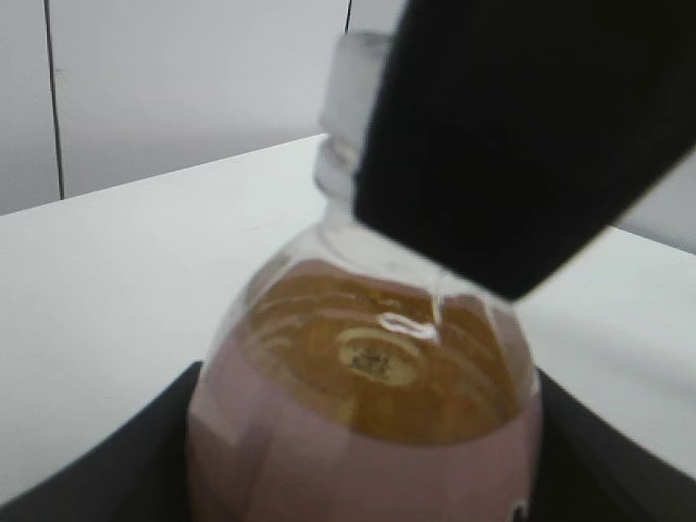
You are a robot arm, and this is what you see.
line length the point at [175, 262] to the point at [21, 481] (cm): 20.5
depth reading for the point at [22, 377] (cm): 29.4
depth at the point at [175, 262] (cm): 42.3
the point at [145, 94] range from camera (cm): 59.7
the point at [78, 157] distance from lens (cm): 56.4
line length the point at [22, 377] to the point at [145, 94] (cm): 38.9
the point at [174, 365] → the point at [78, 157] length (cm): 34.2
